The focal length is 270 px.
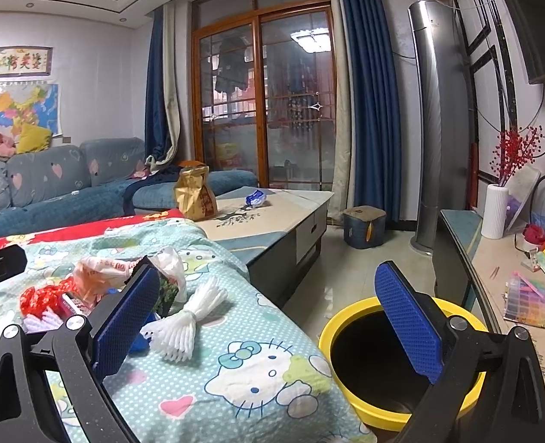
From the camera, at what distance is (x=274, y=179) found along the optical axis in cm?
272.7

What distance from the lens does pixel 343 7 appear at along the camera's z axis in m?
1.56

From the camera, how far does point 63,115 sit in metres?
2.13

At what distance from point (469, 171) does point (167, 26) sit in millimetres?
3359

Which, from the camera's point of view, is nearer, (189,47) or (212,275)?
(212,275)

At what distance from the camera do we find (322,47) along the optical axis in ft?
6.83

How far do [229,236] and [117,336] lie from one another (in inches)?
37.35

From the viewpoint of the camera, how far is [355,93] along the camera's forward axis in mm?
1793

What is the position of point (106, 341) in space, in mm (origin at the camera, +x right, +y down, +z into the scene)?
(-49, 37, 62)

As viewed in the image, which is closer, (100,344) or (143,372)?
(100,344)

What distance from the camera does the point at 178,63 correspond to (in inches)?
99.67

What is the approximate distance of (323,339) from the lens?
34.3cm

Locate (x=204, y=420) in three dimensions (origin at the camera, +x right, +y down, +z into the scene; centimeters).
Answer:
(-5.4, 17.0, 17.2)

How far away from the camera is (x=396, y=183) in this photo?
6.207ft

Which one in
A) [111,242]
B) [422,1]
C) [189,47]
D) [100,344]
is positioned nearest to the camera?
[100,344]

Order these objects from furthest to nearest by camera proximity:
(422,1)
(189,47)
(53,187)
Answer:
(189,47) → (53,187) → (422,1)

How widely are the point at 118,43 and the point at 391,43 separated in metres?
3.38

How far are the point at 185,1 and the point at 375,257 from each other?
11.227ft

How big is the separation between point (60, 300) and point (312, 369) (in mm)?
309

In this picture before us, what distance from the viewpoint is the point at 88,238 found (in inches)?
18.92

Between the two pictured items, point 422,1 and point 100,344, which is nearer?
point 100,344

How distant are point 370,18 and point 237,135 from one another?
1812 mm

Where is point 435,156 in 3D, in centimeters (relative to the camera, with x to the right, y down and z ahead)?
(106.6, -39.8, 145.7)
